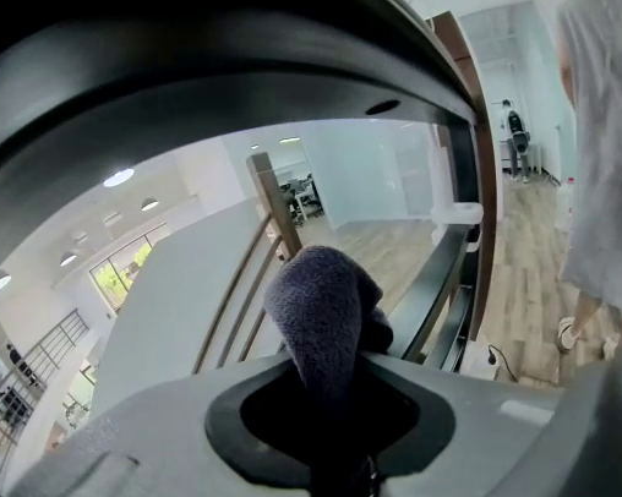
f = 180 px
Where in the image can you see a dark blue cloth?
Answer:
(320, 318)
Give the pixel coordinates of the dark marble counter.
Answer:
I can't find the dark marble counter in this picture.
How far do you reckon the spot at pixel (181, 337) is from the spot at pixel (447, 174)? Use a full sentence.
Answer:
The vector from the spot at pixel (181, 337) to the spot at pixel (447, 174) has a length of 1.739 meters.
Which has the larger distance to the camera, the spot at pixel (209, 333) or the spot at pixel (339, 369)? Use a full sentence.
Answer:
Measured from the camera, the farther of the spot at pixel (209, 333) and the spot at pixel (339, 369) is the spot at pixel (209, 333).
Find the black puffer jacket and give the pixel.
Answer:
This image doesn't seem to have a black puffer jacket in it.
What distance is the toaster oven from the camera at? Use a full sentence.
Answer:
This image doesn't seem to have a toaster oven in it.
